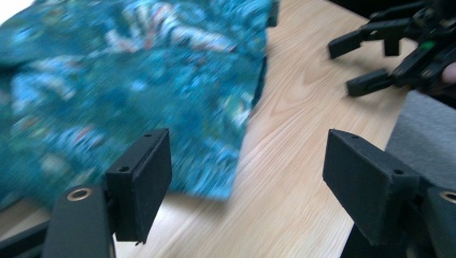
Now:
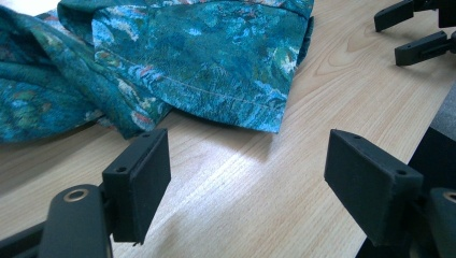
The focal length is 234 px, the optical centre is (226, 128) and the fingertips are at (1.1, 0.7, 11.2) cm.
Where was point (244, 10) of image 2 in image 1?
[194, 56]
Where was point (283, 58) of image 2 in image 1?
[235, 109]
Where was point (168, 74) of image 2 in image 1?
[108, 137]
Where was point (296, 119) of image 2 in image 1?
[251, 171]
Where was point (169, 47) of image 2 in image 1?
[109, 105]
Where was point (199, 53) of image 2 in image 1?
[143, 110]
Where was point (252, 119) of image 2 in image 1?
[201, 184]
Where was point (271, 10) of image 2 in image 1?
[222, 55]
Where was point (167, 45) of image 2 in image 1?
[107, 102]
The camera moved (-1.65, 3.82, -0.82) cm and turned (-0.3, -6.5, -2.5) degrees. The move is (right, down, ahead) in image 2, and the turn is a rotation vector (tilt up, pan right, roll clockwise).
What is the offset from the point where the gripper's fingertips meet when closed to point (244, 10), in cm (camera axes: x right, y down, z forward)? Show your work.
In image 1: (194, 56)
Lens distortion: small
Without the rotation = (194, 56) rotated by (0.3, 6.5, 2.5) degrees = (224, 55)
Parallax in y = 55 - 10 = 45 px
Pixels from centre = 55 - 128 = -73 px
Depth = (focal length * move down - pixels from centre * move ahead) / parallax = (234 * 3.82 - (-73) * (-0.82)) / 45 = (893.88 - 59.86) / 45 = 834.02 / 45 = 18.5 cm
Right of the camera ~ 1.4 cm
Down from the camera ~ -9.5 cm
From the fingertips = (right, down, depth) - fingertips = (1.4, -9.5, 18.5) - (1.1, 0.7, 11.2) = (0.3, -10.2, 7.3) cm
Would closing now pinch that exact spot? no
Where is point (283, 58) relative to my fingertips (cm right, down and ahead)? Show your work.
In image 1: (235, 109)
Lens distortion: small
Without the rotation = (235, 109) rotated by (0.3, 6.5, 2.5) degrees = (263, 109)
Parallax in y = 109 - 58 = 51 px
Pixels from centre = 109 - 128 = -19 px
Depth = (focal length * move down - pixels from centre * move ahead) / parallax = (234 * 3.82 - (-19) * (-0.82)) / 51 = (893.88 - 15.58) / 51 = 878.3 / 51 = 17.2 cm
Right of the camera = (x - centre x) * depth / focal length = (283 - 226) * 17.2 / 234 = 4.2 cm
Down from the camera = (y - centre y) * depth / focal length = (58 - 128) * 17.2 / 234 = -5.1 cm
From the fingertips = (right, down, depth) - fingertips = (4.2, -5.1, 17.2) - (1.1, 0.7, 11.2) = (3.1, -5.8, 6.0) cm
Would closing now pinch that exact spot? no
